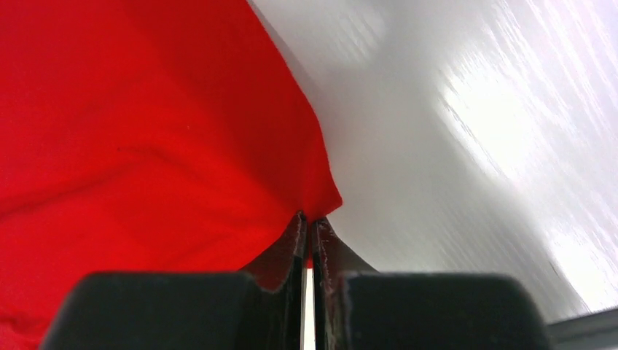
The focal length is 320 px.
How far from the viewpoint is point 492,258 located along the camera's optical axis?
0.520 feet

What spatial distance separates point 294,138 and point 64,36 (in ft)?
0.394

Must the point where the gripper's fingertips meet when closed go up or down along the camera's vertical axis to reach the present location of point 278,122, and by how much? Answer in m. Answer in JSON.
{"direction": "up", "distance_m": 0.044}

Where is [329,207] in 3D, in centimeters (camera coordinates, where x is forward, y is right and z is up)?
(16.5, 0.9, -1.6)

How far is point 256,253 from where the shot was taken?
17.7cm

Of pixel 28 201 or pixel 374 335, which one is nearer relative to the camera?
pixel 374 335

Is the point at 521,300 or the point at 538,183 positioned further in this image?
the point at 538,183

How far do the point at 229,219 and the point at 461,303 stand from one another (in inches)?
6.05

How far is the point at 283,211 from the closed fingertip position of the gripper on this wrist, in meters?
0.021

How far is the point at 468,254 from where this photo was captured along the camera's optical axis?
161mm

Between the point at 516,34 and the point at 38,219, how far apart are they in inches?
10.55

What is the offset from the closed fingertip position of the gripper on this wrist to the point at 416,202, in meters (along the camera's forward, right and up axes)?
(0.007, 0.053, 0.005)

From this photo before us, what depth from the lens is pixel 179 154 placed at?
6.35 inches

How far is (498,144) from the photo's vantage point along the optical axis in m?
0.135

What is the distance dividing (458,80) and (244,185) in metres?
0.111

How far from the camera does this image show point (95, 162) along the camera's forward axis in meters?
0.168

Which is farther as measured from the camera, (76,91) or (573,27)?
(76,91)

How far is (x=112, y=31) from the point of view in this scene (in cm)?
14.3

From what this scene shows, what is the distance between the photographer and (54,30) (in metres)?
0.147

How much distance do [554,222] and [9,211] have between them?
0.303 metres

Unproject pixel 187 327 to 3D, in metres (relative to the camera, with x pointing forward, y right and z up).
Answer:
(0.029, -0.012, -0.014)

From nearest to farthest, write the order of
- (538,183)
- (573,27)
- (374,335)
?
(374,335) → (573,27) → (538,183)

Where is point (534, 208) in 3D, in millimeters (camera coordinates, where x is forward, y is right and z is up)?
(143, 103, -15)

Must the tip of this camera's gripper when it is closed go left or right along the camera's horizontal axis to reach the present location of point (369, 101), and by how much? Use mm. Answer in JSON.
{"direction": "right", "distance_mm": 27}

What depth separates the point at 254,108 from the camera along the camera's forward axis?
148 millimetres

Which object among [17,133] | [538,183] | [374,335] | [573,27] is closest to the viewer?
[374,335]

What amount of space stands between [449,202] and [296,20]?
0.363 feet
